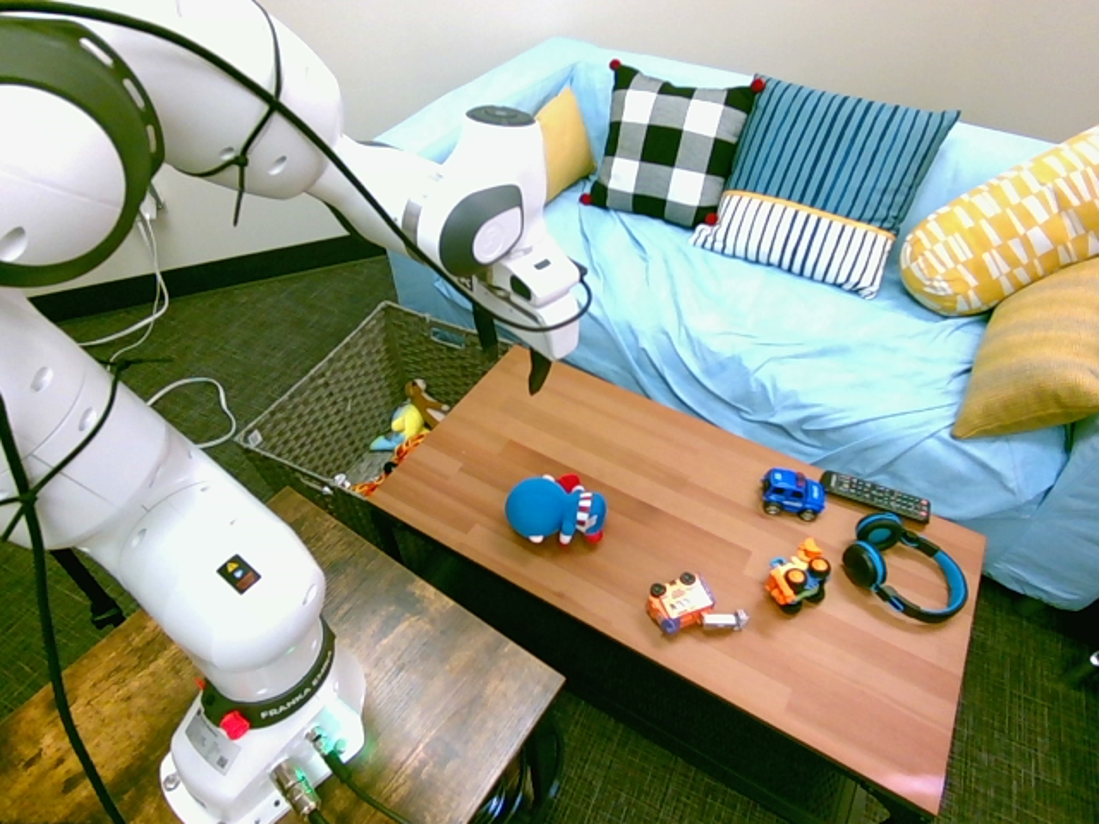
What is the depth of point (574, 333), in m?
0.776
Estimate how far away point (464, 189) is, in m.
0.617
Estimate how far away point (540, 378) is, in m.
0.871
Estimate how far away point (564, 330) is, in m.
0.759
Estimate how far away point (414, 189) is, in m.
0.627
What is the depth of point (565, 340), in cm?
77.1
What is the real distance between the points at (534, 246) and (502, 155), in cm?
11.8
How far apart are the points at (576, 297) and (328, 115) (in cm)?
37.7
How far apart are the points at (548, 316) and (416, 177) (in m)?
0.198
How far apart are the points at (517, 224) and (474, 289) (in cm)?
19.5
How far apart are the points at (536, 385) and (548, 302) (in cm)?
17.1
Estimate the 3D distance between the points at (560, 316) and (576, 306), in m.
0.025
